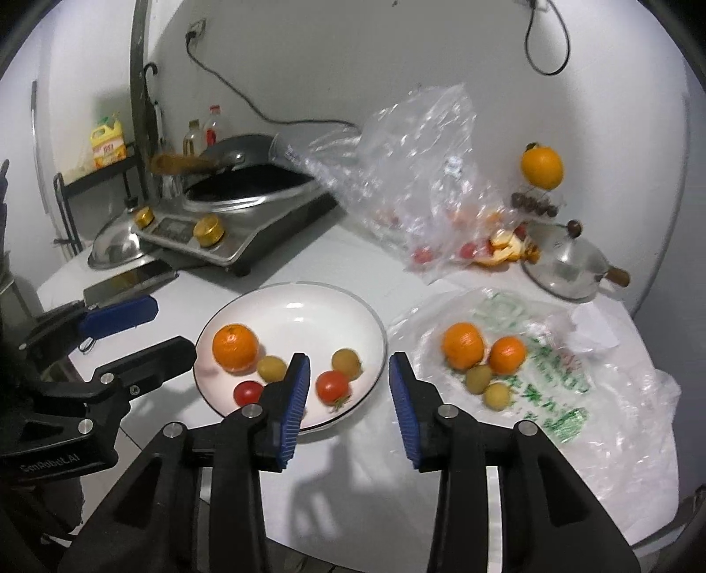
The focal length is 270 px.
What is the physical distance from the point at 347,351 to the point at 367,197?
0.284 meters

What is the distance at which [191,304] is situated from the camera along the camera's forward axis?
320mm

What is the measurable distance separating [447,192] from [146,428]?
1.504ft

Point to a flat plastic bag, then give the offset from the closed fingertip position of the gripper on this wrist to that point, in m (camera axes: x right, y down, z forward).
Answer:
[551, 352], offset (0.203, 0.028, 0.083)

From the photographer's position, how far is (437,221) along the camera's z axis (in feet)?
1.167

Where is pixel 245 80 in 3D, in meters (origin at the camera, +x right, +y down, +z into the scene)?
(-0.302, -0.610, 0.582)

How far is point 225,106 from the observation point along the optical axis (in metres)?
0.643

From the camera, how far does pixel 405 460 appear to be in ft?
0.556

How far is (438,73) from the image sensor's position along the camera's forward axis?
0.447 metres

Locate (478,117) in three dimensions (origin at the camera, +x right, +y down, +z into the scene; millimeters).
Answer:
(294, -387, 473)

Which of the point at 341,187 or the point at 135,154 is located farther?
the point at 135,154

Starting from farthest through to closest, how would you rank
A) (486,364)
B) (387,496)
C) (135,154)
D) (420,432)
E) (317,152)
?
(135,154) > (317,152) > (486,364) > (387,496) > (420,432)

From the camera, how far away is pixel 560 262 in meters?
0.302

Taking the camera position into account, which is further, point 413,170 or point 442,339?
point 413,170

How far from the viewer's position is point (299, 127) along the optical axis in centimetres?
62.9

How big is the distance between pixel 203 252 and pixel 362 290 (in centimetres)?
21.0

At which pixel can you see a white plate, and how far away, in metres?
[305, 303], 0.295 metres

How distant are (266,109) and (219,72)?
24.9cm

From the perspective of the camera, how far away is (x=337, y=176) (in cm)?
43.6
